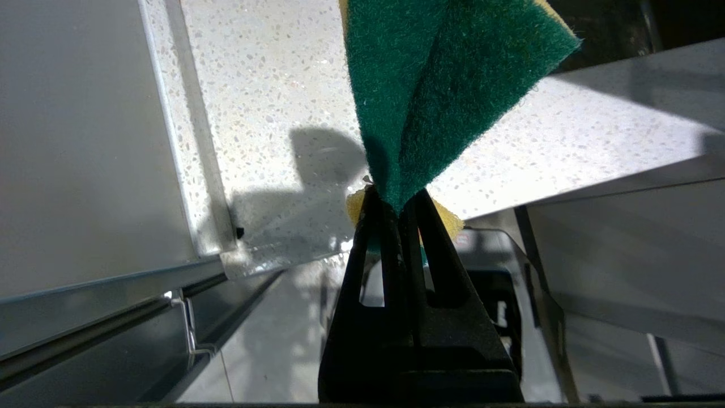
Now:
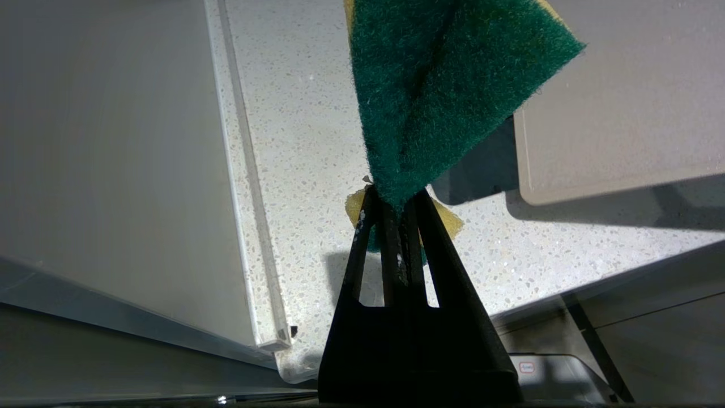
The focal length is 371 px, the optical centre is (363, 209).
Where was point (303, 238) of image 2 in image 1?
[249, 128]
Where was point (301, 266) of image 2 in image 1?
[247, 161]
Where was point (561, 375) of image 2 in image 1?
[489, 246]
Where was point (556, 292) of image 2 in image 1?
[512, 205]
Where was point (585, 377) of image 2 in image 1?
[509, 248]
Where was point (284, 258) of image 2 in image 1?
[226, 151]
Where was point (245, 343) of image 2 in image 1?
[185, 257]
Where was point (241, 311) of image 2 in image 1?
[176, 225]
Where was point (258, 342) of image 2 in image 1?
[201, 253]
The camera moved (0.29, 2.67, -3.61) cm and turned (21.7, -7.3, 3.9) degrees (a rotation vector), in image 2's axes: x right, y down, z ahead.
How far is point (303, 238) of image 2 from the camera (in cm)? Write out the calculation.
Match in image 1: (249, 128)
Lens distortion: small
Corrected for the turn = (249, 128) rotated by (-21.7, 7.3, -3.9) degrees = (300, 277)
Parallax in y = 277 - 238 = 39 px
Pixels from centre = 277 - 209 = 68 px
Depth = (focal length * move down - pixels from centre * move ahead) / parallax = (371 * 2.67 - 68 * (-3.61)) / 39 = (990.57 - (-245.48)) / 39 = 1236.05 / 39 = 31.7 cm
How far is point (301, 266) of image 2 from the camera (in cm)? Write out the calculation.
Match in image 1: (247, 161)
Lens distortion: small
Corrected for the turn = (247, 161) rotated by (-21.7, 7.3, -3.9) degrees = (297, 310)
Parallax in y = 310 - 266 = 44 px
Pixels from centre = 310 - 209 = 101 px
Depth = (focal length * move down - pixels from centre * move ahead) / parallax = (371 * 2.67 - 101 * (-3.61)) / 44 = (990.57 - (-364.61)) / 44 = 1355.18 / 44 = 30.8 cm
